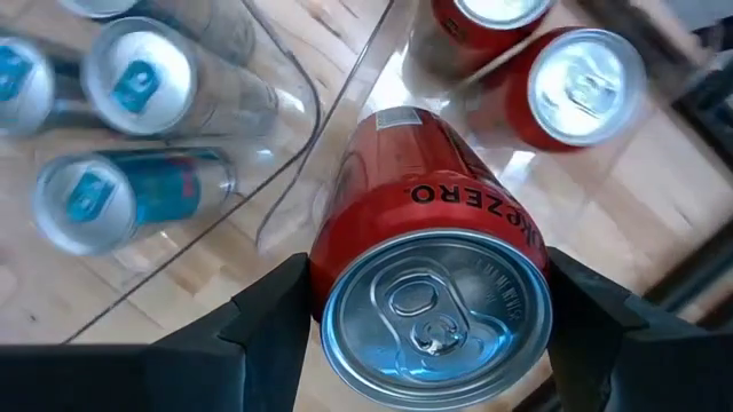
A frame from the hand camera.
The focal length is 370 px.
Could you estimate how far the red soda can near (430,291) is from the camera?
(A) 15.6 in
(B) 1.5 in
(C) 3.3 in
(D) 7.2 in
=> (C) 3.3 in
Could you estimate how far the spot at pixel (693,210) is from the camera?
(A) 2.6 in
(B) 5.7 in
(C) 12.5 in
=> (C) 12.5 in
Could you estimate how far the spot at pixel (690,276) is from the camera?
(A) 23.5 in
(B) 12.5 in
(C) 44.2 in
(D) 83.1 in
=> (B) 12.5 in
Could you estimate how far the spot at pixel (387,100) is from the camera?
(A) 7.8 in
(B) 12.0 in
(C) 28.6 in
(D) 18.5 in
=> (B) 12.0 in
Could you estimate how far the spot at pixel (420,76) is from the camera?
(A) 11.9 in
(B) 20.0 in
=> (A) 11.9 in
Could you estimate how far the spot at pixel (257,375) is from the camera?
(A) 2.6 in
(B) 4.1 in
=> (A) 2.6 in
